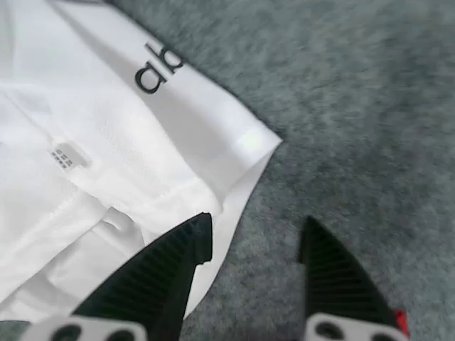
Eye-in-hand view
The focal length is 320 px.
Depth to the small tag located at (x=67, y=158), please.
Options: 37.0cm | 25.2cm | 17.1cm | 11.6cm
17.1cm
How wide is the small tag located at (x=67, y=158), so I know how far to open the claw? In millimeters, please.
15mm
